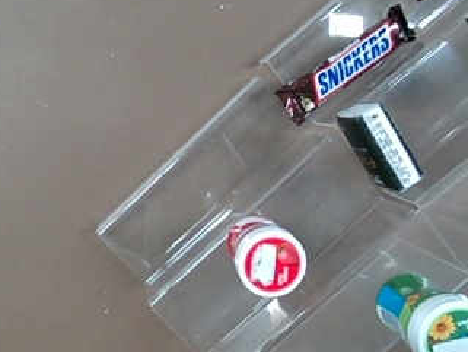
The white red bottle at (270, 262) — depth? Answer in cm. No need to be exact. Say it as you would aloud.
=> forty-one centimetres
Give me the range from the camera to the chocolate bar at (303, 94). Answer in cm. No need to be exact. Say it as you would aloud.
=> fifty-two centimetres
